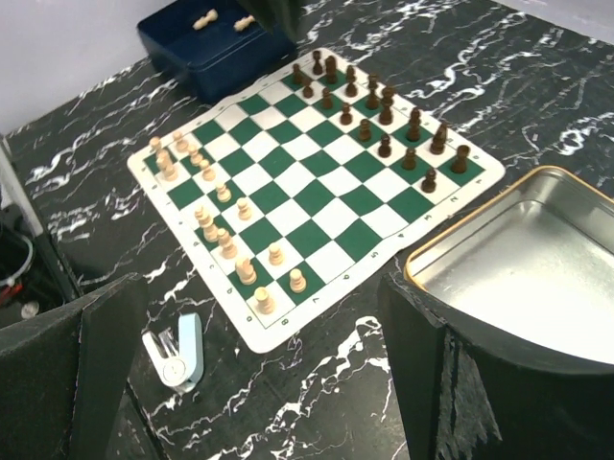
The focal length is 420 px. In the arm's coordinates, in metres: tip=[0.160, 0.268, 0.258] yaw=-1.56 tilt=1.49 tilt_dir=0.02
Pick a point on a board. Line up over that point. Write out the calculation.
Board: pixel (344, 208)
Where the gripper would land: (325, 420)
Error right in the image ≈ 0.038 m
Error up in the image ≈ 0.212 m
Image right, in the arm's axes = (cos(yaw), sin(yaw)) = (cos(-1.56), sin(-1.56)) = (0.011, -1.000)
Image up, in the arm's axes = (-sin(yaw), cos(yaw)) = (1.000, 0.011)
Move = error right × image right + error up × image up = 0.038 × (0.011, -1.000) + 0.212 × (1.000, 0.011) = (0.212, -0.036) m
Target = tip + move = (0.160, 0.268) + (0.212, -0.036) = (0.372, 0.232) m
Distance to move = √(0.212² + (-0.036)²) = 0.215 m
Already lined up (within 0.02 m)? 0.215 ≥ 0.02, so no
